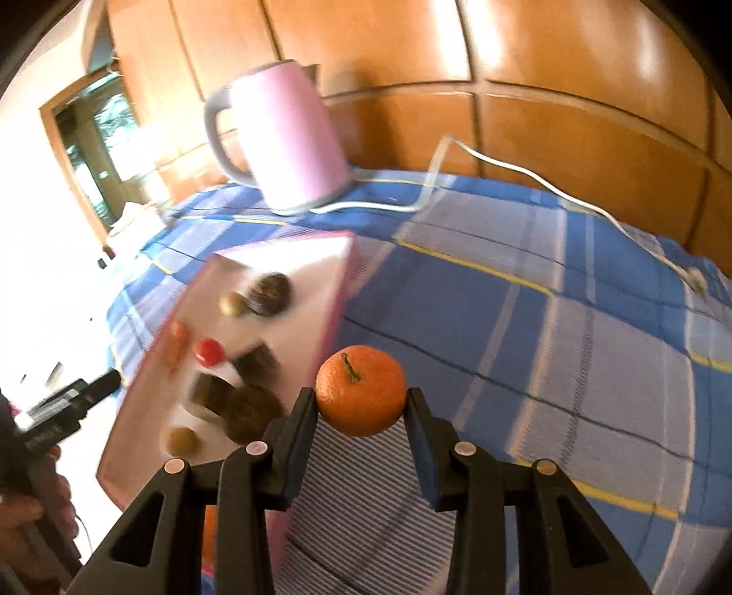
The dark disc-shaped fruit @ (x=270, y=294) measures 4 cm across.
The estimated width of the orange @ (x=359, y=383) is 4 cm.
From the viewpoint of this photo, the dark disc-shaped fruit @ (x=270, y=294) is 24 cm away.
